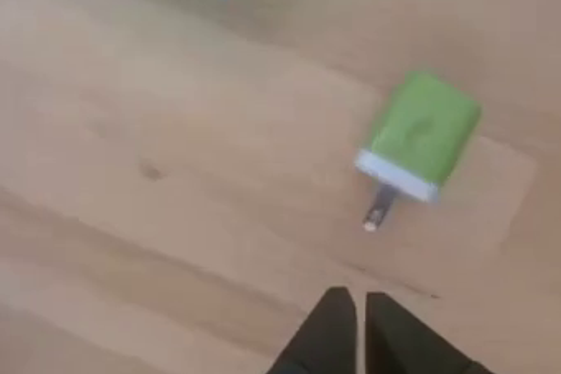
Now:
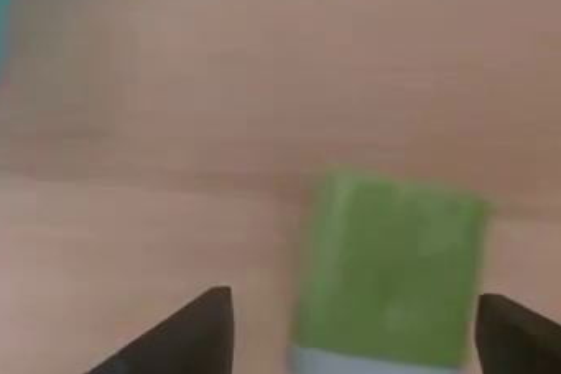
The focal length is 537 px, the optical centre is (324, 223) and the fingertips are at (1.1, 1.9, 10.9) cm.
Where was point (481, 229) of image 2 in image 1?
[473, 122]
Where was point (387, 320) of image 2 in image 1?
[412, 147]
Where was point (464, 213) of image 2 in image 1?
[467, 109]
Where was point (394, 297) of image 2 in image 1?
[421, 136]
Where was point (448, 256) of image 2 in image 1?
[452, 125]
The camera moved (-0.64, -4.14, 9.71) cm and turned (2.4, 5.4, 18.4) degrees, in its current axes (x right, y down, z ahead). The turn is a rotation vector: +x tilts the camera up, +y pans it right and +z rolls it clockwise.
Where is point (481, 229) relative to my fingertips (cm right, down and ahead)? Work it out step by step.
In image 1: (473, 122)
Lens distortion: small
Corrected for the turn = (473, 122) rotated by (-2.4, -5.4, -18.4) degrees = (385, 114)
Parallax in y = 114 - 229 = -115 px
Pixels from centre = 114 - 223 = -109 px
Depth = (focal length · move down - pixels from centre · move ahead) / parallax = (537 · (-4.14) - (-109) · 9.71) / (-115) = (-2223.18 - (-1058.39)) / (-115) = -1164.79 / (-115) = 10.1 cm
Right of the camera = (x - centre x) · depth / focal length = (481 - 324) · 10.1 / 537 = 3.0 cm
Down from the camera = (y - centre y) · depth / focal length = (229 - 223) · 10.1 / 537 = 0.1 cm
From the fingertips = (right, down, depth) - fingertips = (3.0, 0.1, 10.1) - (1.1, 1.9, 10.9) = (1.9, -1.8, -0.8) cm
Between the fingers? no
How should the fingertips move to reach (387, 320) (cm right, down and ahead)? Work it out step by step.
In image 1: (412, 147)
Lens distortion: small
Corrected for the turn = (412, 147) rotated by (-2.4, -5.4, -18.4) degrees = (337, 155)
Parallax in y = 155 - 320 = -165 px
Pixels from centre = 155 - 223 = -68 px
Depth = (focal length · move down - pixels from centre · move ahead) / parallax = (537 · (-4.14) - (-68) · 9.71) / (-165) = (-2223.18 - (-660.28)) / (-165) = -1562.9 / (-165) = 9.5 cm
Right of the camera = (x - centre x) · depth / focal length = (387 - 324) · 9.5 / 537 = 1.1 cm
Down from the camera = (y - centre y) · depth / focal length = (320 - 223) · 9.5 / 537 = 1.7 cm
From the fingertips = (right, down, depth) - fingertips = (1.1, 1.7, 9.5) - (1.1, 1.9, 10.9) = (0.0, -0.2, -1.4) cm
Between the fingers? yes
